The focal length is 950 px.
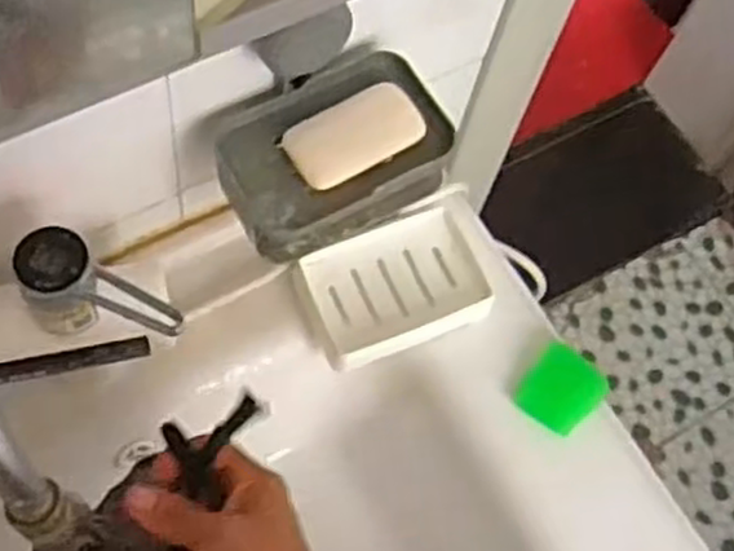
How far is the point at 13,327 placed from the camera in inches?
21.44

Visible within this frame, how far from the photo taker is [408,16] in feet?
2.030

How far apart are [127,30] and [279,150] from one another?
0.990 feet

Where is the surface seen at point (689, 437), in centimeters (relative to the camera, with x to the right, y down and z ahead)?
(50.5, 25.4, 150.2)

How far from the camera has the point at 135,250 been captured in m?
0.661

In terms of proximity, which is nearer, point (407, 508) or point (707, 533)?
point (407, 508)

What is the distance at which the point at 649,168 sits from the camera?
1739 millimetres

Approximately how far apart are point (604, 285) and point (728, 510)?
0.411m

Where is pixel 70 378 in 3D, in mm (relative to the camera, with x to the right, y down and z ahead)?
(-194, 67, 620)

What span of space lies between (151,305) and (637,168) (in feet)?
4.582

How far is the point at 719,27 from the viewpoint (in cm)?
168.0

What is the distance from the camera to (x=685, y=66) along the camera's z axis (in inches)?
69.38

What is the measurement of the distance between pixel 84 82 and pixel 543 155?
61.78 inches

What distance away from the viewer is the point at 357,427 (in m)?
0.718

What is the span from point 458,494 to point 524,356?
0.358 feet

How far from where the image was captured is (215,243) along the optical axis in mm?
687

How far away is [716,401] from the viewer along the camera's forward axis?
1541mm

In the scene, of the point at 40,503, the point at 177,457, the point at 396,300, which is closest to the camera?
the point at 40,503

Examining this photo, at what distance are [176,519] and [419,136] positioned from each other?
26.5 centimetres

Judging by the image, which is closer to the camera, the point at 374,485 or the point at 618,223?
the point at 374,485

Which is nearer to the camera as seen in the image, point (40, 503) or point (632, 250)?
point (40, 503)

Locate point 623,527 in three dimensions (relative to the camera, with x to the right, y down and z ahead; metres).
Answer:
(0.168, 0.165, 0.629)

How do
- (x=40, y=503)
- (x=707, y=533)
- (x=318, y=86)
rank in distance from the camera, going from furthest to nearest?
(x=707, y=533)
(x=318, y=86)
(x=40, y=503)
